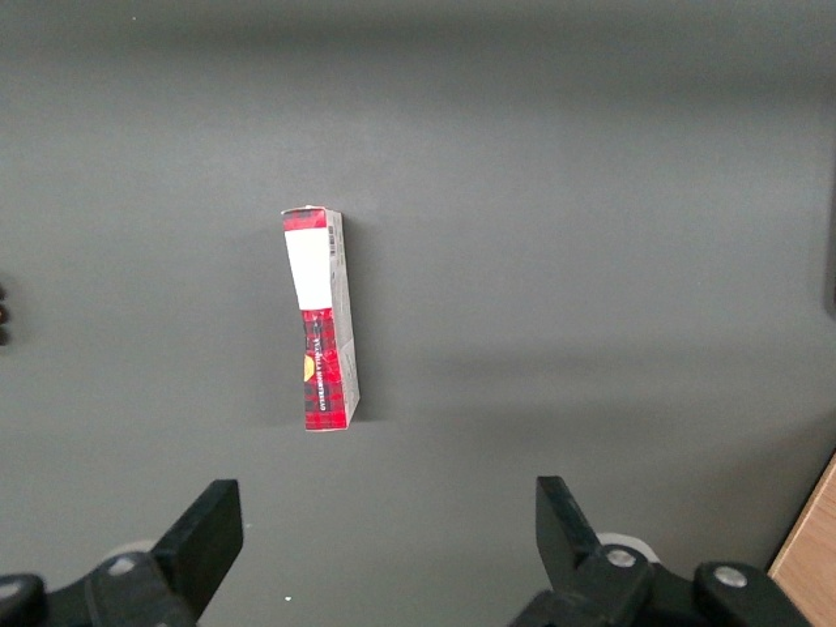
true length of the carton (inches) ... 8.5
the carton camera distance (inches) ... 18.4
